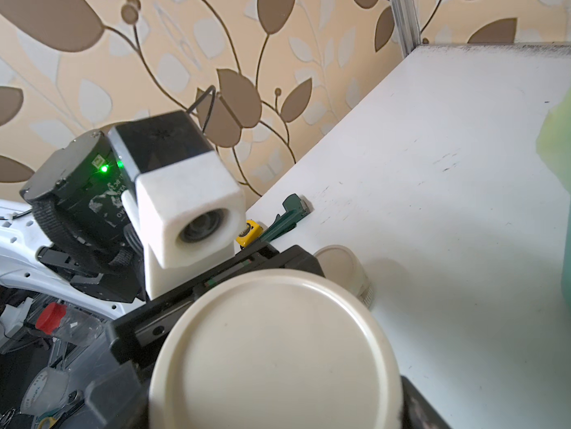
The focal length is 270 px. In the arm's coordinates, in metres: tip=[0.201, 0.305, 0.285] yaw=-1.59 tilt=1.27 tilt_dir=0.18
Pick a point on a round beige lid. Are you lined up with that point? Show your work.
Round beige lid: pixel (275, 402)
Where the gripper would land if it went straight down: (273, 394)
Error right in the picture ~ 0.006 m
Error up in the picture ~ -0.005 m
Picture right, in the arm's axes = (cos(yaw), sin(yaw)) = (cos(-1.59), sin(-1.59)) = (-0.019, -1.000)
Picture up, in the arm's axes = (-sin(yaw), cos(yaw)) = (1.000, -0.019)
Move = error right * picture right + error up * picture up = 0.006 * (-0.019, -1.000) + (-0.005) * (1.000, -0.019) = (-0.005, -0.006) m
Target = tip + move = (0.201, 0.305) + (-0.005, -0.006) = (0.196, 0.299) m
Distance to move = sqrt((-0.005)**2 + (-0.006)**2) = 0.008 m
Lined up (within 0.02 m)? 0.008 < 0.02, so yes
